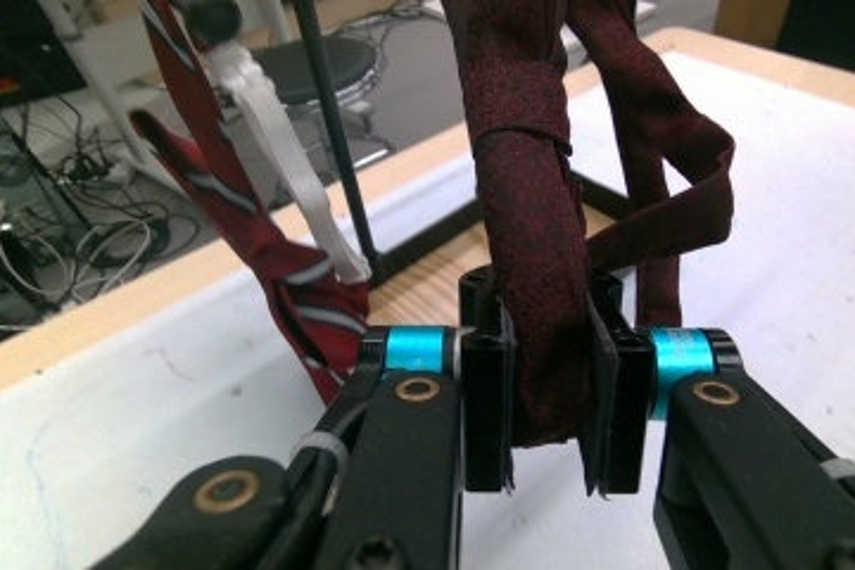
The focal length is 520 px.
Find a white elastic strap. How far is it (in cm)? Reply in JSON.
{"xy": [241, 77], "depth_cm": 17.0}
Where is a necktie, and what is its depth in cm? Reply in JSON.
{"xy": [317, 305], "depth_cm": 18.3}
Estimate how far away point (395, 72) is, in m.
2.059
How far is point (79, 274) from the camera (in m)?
1.285
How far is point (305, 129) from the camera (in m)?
1.754
